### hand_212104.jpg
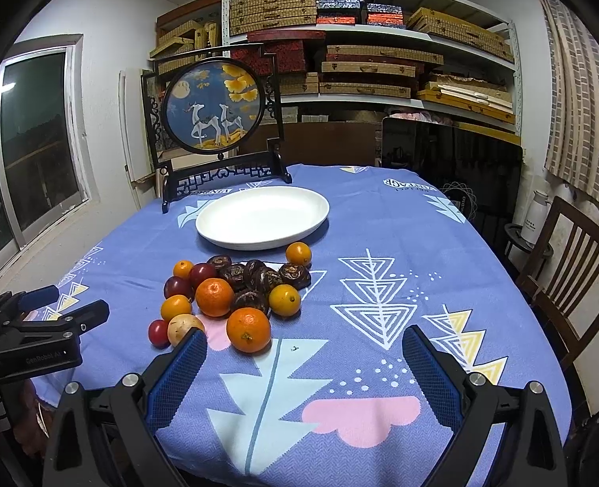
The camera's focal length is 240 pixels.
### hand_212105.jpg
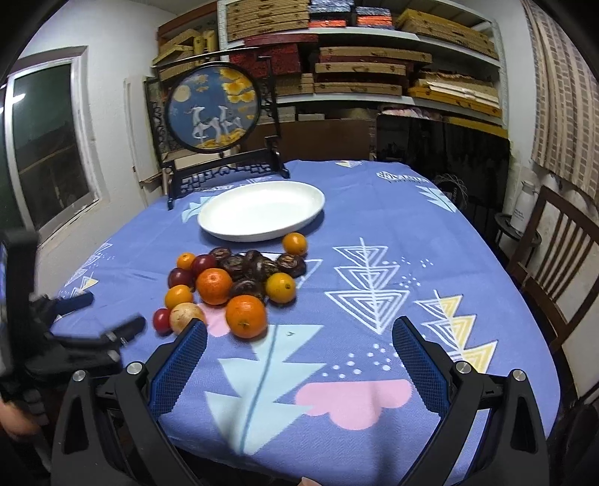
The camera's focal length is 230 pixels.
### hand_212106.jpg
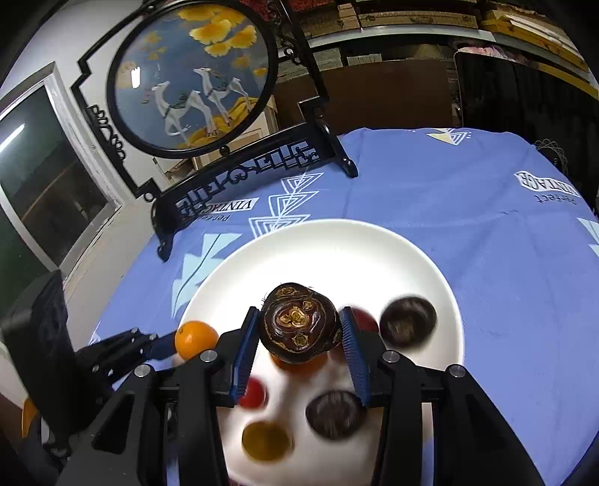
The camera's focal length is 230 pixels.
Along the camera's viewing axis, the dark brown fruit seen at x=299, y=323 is 0.109 m out.
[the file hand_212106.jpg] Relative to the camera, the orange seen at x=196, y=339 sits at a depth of 0.146 m.
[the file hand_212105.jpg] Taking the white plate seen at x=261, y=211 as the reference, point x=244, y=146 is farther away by 0.876 m.
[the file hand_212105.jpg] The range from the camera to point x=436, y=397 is 0.061 m.
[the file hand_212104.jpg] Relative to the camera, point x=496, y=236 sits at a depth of 1.238 m.
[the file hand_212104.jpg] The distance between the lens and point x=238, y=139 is 0.674 m.
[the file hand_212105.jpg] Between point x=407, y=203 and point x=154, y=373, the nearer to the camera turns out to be point x=154, y=373.
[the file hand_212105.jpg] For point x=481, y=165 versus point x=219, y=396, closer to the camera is point x=219, y=396.
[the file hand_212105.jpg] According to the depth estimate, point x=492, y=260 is 0.281 m from the camera.
